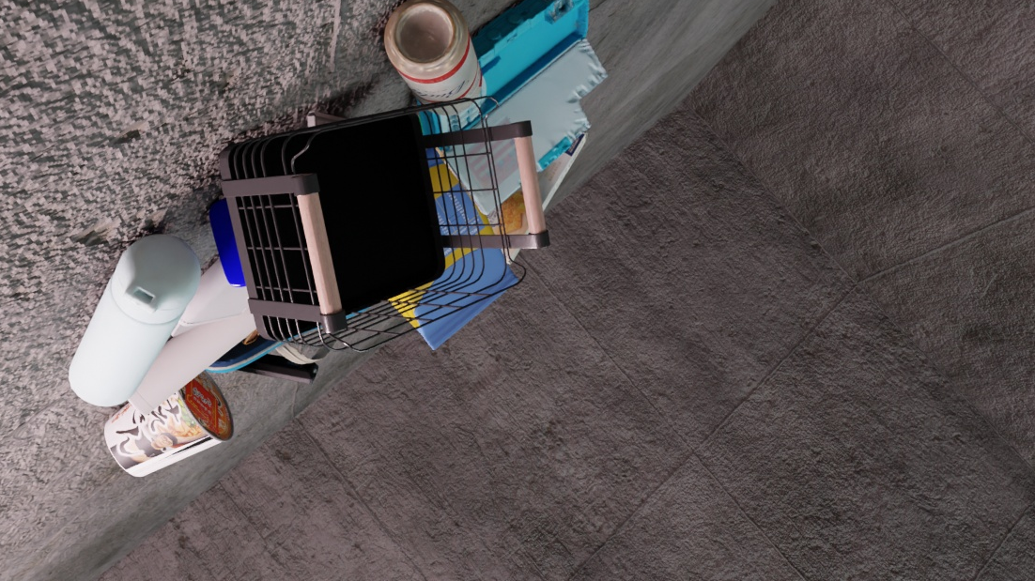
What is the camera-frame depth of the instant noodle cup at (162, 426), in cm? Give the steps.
Opposite edges: (109, 451), (226, 400)
Actual size across the view: about 16.3 cm
Size in the image = sqrt((226 - 109)^2 + (451 - 400)^2) = 128 px
Focal length: about 860 px
Distance from the camera = focal length * actual size / size in the image = 860 * 16.3 / 128 = 109.5 cm
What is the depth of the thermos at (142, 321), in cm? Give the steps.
Opposite edges: (177, 236), (93, 405)
Actual size across the view: about 16.3 cm
Size in the image = sqrt((177 - 93)^2 + (405 - 236)^2) = 189 px
Distance from the camera = focal length * actual size / size in the image = 860 * 16.3 / 189 = 74.2 cm
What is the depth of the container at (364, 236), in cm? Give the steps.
Opposite edges: (237, 249), (536, 180)
Actual size across the view: about 24.7 cm
Size in the image = sqrt((536 - 237)^2 + (249 - 180)^2) = 307 px
Distance from the camera = focal length * actual size / size in the image = 860 * 24.7 / 307 = 69.2 cm
